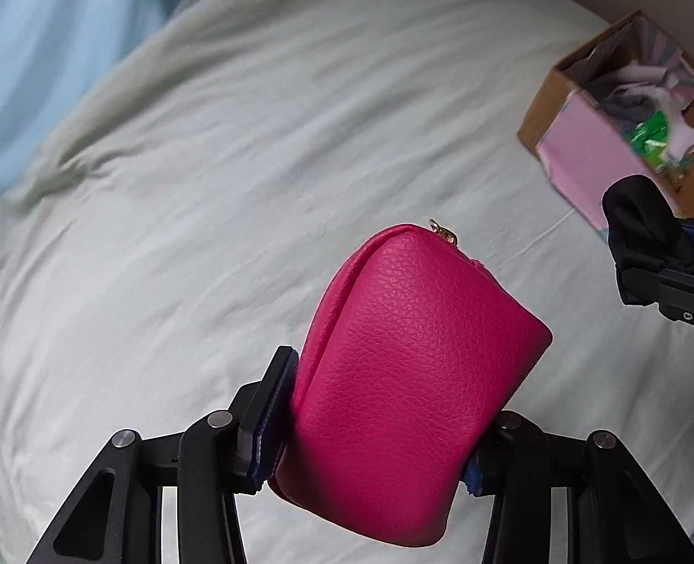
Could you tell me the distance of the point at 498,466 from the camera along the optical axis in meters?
0.064

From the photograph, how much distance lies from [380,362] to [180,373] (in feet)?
0.699

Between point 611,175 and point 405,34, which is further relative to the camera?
point 405,34

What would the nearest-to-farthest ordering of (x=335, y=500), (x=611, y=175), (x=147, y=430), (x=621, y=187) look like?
(x=335, y=500), (x=621, y=187), (x=611, y=175), (x=147, y=430)

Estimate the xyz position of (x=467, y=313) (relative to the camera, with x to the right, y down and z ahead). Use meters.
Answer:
(0.028, 0.007, 0.076)

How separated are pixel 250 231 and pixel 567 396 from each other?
0.281 metres

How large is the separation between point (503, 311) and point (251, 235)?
0.214 meters

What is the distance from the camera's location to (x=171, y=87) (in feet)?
0.953

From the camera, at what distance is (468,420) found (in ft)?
0.241

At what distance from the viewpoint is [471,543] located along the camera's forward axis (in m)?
0.186

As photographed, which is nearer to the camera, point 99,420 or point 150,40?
point 99,420

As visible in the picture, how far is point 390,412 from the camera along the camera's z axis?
78 millimetres

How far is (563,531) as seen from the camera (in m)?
0.177

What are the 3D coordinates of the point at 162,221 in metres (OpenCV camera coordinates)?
(-0.165, -0.053, 0.263)

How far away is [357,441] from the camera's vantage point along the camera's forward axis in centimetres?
7.9

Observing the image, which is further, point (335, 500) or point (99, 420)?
point (99, 420)

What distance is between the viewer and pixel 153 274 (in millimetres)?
251

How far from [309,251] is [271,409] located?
0.176 metres

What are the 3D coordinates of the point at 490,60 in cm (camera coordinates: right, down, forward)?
(15.3, -24.1, 28.2)

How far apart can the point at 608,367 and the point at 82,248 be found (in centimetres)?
50.3

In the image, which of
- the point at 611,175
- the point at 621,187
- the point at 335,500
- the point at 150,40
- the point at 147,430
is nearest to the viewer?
the point at 335,500

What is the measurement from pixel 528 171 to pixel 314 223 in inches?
7.50

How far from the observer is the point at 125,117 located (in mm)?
283
